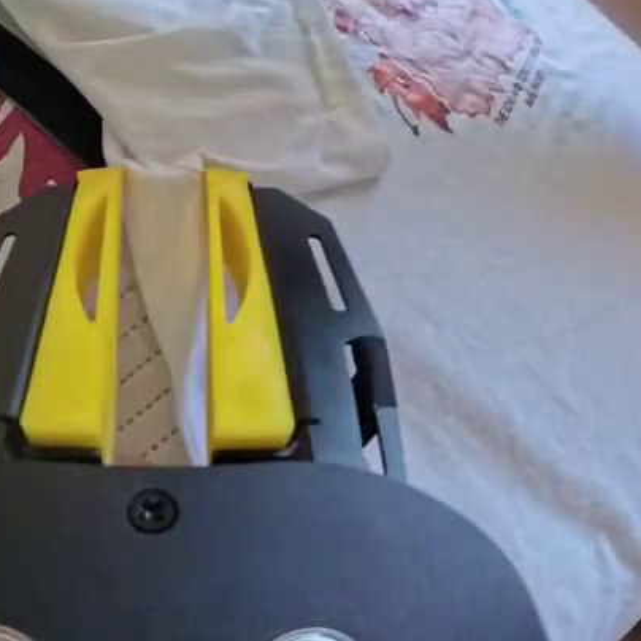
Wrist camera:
The surface at (234, 80) lies at a distance from the surface at (440, 46) of about 18.7 cm.
The surface at (484, 142) is at a depth of 29.3 cm.
Compared with the surface at (49, 432), the surface at (422, 426) is farther from the lens by 16.7 cm.
The camera is separated from the surface at (440, 46) by 31.1 cm.
Between the surface at (234, 80) and the surface at (475, 229), the greater distance from the camera belongs to the surface at (475, 229).
